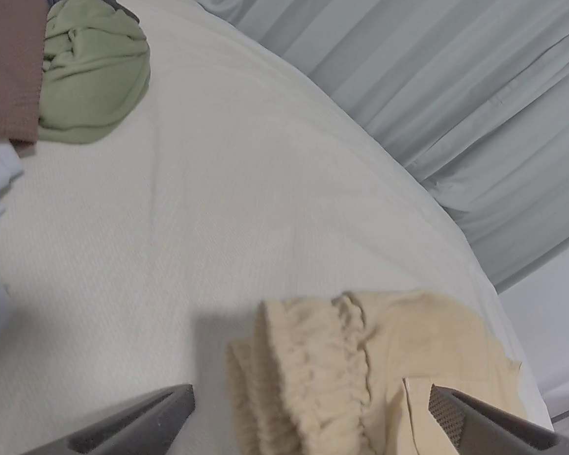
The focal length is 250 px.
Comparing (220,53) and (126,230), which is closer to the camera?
(126,230)

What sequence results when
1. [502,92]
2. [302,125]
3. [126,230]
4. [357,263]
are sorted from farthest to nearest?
1. [502,92]
2. [302,125]
3. [357,263]
4. [126,230]

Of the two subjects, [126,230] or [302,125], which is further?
[302,125]

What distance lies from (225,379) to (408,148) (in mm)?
1300

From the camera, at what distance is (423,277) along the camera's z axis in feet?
0.933

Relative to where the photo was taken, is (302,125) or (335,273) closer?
(335,273)

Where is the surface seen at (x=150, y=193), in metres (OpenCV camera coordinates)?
(-0.068, -0.018, 0.124)

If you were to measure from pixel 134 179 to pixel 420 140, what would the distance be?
128.1 centimetres

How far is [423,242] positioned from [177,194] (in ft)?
1.316

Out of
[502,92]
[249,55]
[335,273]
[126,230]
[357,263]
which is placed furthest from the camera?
[502,92]

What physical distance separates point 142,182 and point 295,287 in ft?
0.331

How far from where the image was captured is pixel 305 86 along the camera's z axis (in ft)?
2.426

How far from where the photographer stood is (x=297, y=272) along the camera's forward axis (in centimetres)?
15.0

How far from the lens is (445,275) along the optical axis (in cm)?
37.1

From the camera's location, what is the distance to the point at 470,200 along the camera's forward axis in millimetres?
1192

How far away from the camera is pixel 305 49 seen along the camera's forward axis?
911 mm

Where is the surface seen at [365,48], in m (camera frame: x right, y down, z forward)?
(0.301, -0.717, 0.882)

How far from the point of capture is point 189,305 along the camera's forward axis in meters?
0.098

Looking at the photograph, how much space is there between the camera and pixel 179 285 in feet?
0.332

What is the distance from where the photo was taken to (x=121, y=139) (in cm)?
13.7

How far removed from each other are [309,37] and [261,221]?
3.382 ft

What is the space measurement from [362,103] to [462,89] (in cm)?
47.2

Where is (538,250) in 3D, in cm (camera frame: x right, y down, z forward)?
(178.5, 9.3, 128.2)
